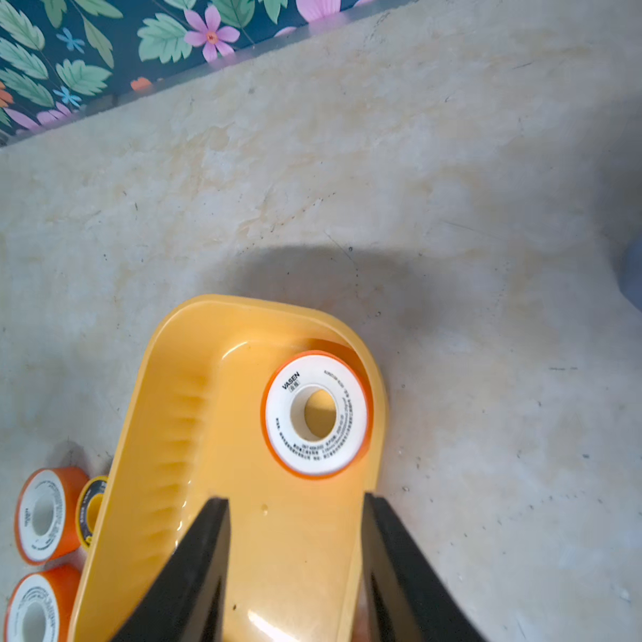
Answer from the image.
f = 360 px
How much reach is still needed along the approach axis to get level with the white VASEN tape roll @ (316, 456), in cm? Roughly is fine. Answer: 9cm
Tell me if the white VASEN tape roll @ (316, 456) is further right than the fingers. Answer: yes
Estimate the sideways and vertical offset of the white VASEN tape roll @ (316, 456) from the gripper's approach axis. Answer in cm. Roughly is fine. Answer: right 2cm / down 7cm
